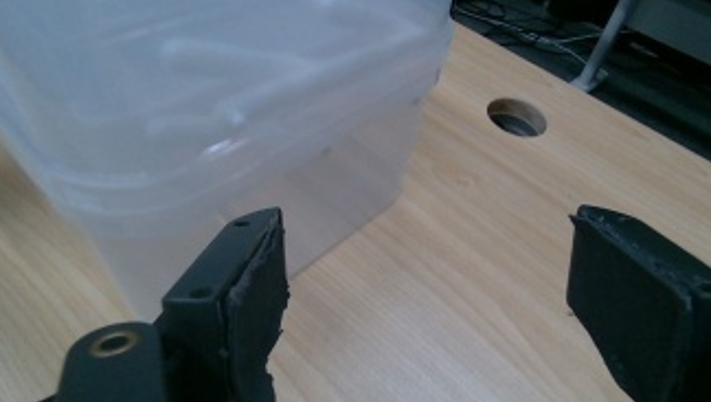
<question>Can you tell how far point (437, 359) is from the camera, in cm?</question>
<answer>About 23.3 cm.</answer>
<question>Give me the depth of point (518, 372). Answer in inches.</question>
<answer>About 9.1 in.</answer>
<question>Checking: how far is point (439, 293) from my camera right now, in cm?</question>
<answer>About 25.8 cm.</answer>
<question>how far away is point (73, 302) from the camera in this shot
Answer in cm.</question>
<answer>About 23.7 cm.</answer>
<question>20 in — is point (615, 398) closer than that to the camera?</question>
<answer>Yes.</answer>
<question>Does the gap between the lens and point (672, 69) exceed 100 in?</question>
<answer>No.</answer>
